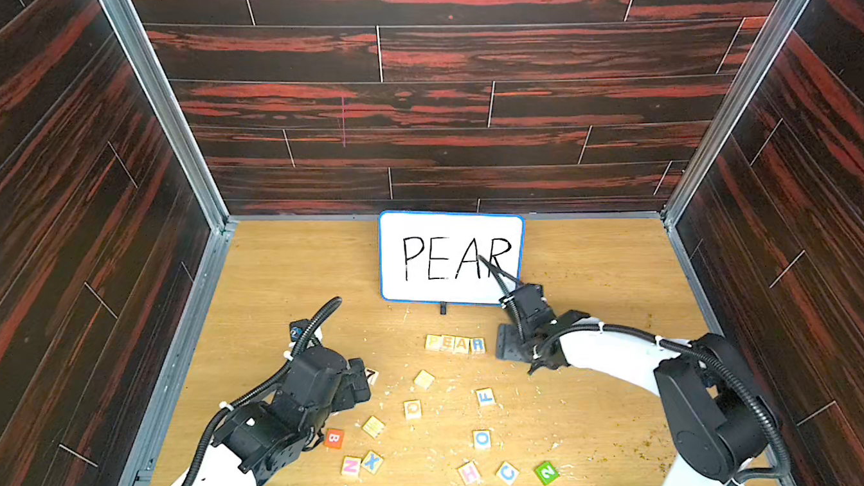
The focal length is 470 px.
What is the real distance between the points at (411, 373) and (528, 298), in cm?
31.4
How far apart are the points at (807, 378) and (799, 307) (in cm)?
12.2
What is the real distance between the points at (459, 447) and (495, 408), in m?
0.10
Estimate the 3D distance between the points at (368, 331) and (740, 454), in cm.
69.2
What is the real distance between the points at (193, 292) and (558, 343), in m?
0.88
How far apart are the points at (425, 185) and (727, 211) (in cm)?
67.5
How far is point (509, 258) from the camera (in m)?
0.98
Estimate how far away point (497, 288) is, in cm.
76.9
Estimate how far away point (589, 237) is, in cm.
117.4
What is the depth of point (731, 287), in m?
1.02
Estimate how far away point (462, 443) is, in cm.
85.9
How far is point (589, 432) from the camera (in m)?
0.87
